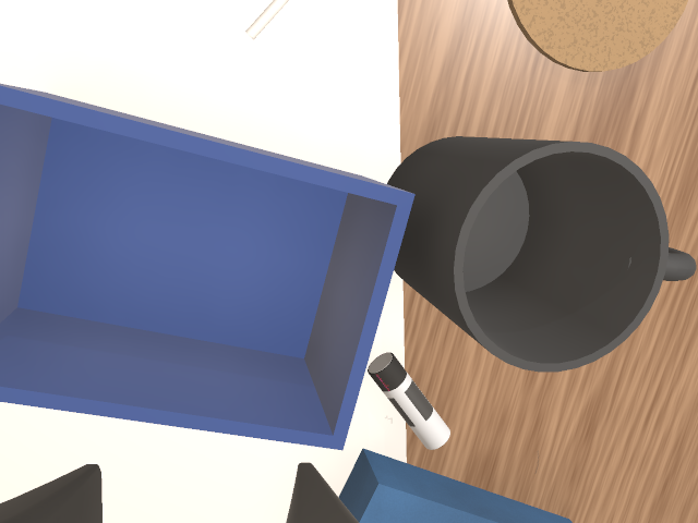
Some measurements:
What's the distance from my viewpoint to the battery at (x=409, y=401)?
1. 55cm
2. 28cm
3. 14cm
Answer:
2
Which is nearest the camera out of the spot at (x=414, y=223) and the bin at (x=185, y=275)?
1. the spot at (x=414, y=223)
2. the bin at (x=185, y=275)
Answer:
1
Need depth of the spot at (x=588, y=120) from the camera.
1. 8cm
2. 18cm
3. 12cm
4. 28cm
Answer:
4
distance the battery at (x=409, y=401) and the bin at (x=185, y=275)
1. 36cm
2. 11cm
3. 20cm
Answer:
2
